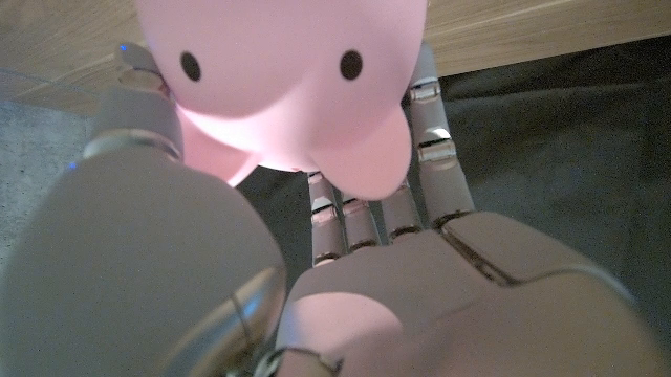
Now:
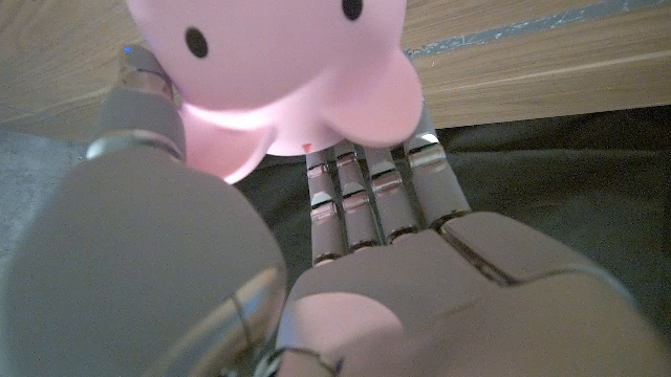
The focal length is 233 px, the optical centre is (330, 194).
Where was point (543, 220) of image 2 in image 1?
[533, 158]
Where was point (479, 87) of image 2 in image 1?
[474, 27]
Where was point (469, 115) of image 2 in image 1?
[466, 60]
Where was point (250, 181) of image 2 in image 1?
hidden
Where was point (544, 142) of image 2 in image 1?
[538, 83]
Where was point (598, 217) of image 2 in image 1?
[583, 151]
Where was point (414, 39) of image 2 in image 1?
out of view
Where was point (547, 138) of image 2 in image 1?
[541, 79]
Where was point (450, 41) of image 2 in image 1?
out of view
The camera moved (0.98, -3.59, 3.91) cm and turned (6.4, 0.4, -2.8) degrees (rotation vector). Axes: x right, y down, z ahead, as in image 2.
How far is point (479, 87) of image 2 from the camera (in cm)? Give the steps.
Match in image 1: (474, 27)
Lens distortion: small, but non-square pixels can throw off triangulation
Depth by eye ≈ 30.9 cm
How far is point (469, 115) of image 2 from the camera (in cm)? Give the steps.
Match in image 1: (466, 60)
Lens distortion: small, but non-square pixels can throw off triangulation
Depth by eye ≈ 39.9 cm
